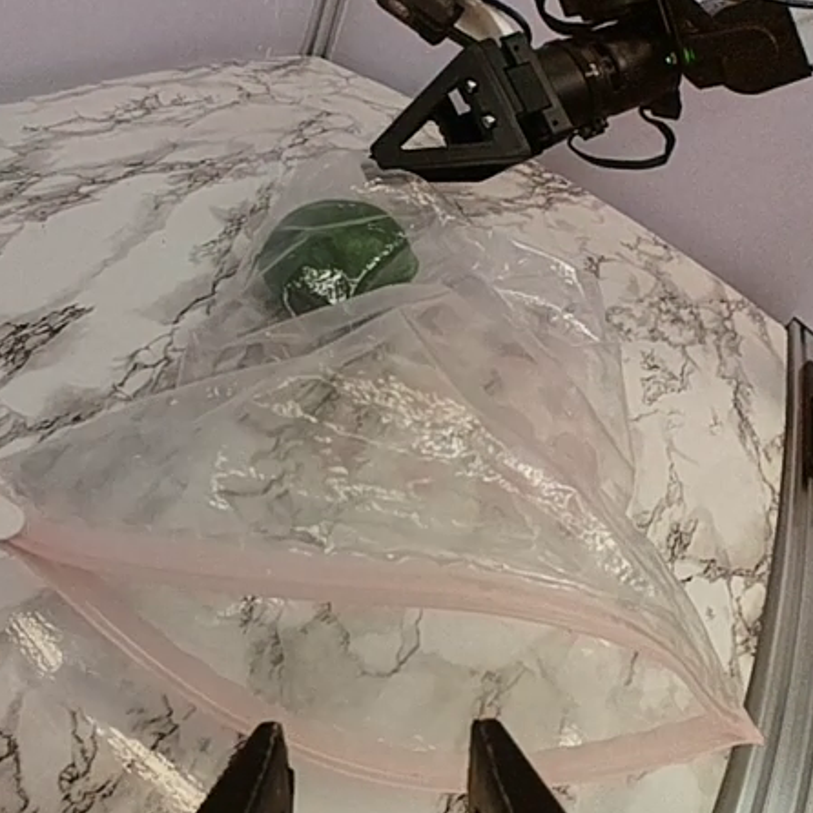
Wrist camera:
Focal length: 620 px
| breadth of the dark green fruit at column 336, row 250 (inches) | 3 |
